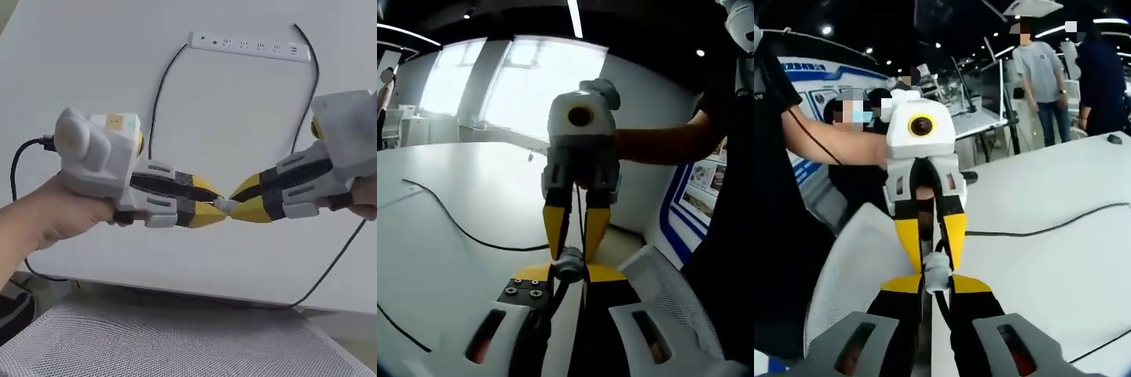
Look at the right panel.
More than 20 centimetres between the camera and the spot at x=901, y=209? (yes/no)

No

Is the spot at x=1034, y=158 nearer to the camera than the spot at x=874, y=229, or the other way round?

The spot at x=874, y=229

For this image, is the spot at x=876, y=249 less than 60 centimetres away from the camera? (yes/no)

Yes

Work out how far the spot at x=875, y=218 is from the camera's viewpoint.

Approx. 36.6 centimetres

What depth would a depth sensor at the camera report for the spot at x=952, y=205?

Approx. 15.7 centimetres

